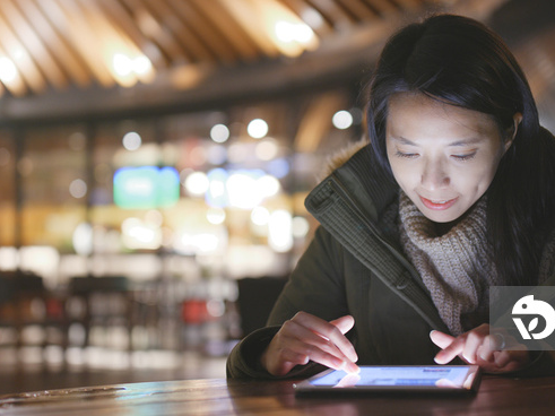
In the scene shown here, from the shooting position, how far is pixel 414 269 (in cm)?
147

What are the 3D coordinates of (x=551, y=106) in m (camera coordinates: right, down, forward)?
(2.20, -0.81, 5.34)

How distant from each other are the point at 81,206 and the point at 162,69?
9.83 ft

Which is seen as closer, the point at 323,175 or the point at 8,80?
the point at 323,175

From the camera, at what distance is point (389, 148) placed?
1.46 metres

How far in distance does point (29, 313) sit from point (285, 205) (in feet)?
13.5

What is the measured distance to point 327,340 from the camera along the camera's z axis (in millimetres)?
1214

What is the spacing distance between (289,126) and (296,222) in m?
1.33

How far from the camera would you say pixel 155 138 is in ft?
33.6

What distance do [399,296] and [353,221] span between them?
0.21 m

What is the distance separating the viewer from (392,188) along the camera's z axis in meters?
1.66

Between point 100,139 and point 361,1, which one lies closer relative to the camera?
point 361,1

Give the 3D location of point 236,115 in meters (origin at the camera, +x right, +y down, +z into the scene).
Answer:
(-0.57, -1.30, 9.61)

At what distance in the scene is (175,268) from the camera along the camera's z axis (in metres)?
10.1

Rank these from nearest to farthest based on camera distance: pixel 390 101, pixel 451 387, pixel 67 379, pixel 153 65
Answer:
pixel 451 387
pixel 390 101
pixel 67 379
pixel 153 65

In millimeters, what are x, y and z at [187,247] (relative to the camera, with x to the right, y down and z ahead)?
(-1345, 581, 10157)

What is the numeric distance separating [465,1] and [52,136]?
24.0 ft

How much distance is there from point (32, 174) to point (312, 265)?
10060mm

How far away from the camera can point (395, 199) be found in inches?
66.8

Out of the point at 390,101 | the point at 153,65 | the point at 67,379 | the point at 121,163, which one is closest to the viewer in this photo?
the point at 390,101

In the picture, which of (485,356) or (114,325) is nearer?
(485,356)

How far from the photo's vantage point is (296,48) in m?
7.83

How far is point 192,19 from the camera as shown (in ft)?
25.6
